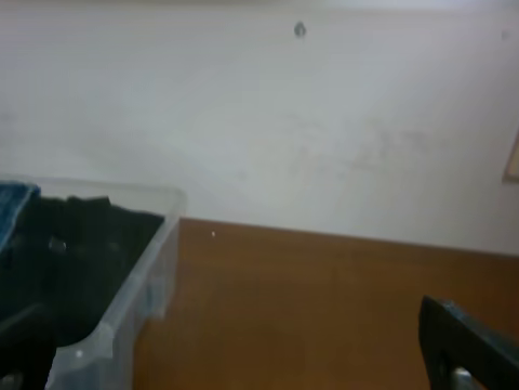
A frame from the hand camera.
1. Project the fingertip-to-black garment at (63, 265) vector onto the approach axis: how long is it? Roughly is fine.
16 centimetres
2. Project the fingertip-to-container at (93, 363) vector onto the approach axis: how long is it? Roughly is fine.
9 centimetres
3. left/right distance from the fingertips to the black garment at (63, 265)
Roughly is fine.
Left: 13 centimetres
4. How far above or below the gripper's pointing line is the container at (93, 363) in the wrist camera image? Roughly is fine.
Down: 13 centimetres
5. Relative to the hand, does the container at (93, 363) fall on the left or right?
Left
